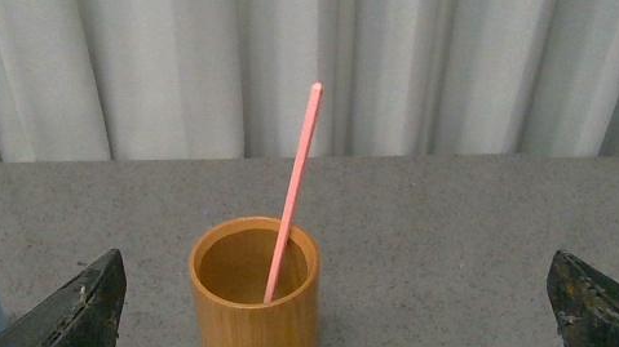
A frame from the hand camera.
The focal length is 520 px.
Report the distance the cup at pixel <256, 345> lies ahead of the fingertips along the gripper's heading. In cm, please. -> approximately 12.6cm
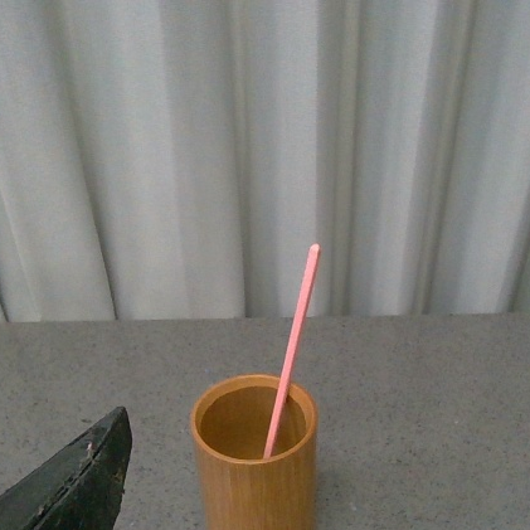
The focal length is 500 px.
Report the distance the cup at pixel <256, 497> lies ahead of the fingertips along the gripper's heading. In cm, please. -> approximately 12.6cm
